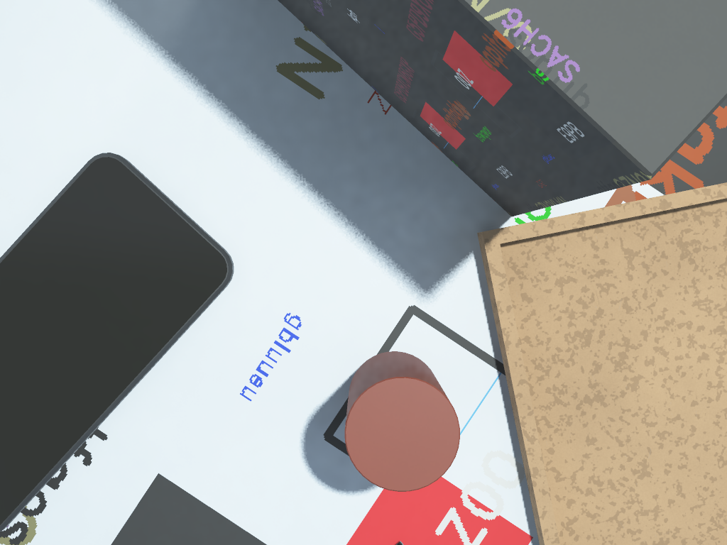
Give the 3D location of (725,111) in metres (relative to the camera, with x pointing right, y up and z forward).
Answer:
(0.152, 0.068, 0.419)

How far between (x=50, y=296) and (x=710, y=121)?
0.286 m

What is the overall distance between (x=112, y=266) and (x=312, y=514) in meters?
0.134

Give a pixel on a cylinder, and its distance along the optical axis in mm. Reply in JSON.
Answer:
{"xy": [400, 423], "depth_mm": 331}

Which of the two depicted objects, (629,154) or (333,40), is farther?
(333,40)

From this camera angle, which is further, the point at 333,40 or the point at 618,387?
the point at 618,387

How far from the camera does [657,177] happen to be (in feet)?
1.375

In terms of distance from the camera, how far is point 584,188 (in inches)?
10.68

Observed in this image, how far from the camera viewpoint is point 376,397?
1.085 feet

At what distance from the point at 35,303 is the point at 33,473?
0.071 meters

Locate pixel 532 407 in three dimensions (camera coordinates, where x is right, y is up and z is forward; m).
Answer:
(0.071, -0.057, 0.417)

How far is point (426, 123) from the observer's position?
38.6cm

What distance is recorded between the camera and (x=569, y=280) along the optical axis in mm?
417

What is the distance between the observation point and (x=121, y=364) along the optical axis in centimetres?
41.2

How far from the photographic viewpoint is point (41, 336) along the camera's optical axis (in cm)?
41.2

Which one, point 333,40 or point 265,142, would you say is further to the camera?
point 265,142

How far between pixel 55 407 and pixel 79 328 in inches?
1.35

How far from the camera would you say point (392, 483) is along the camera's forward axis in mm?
331
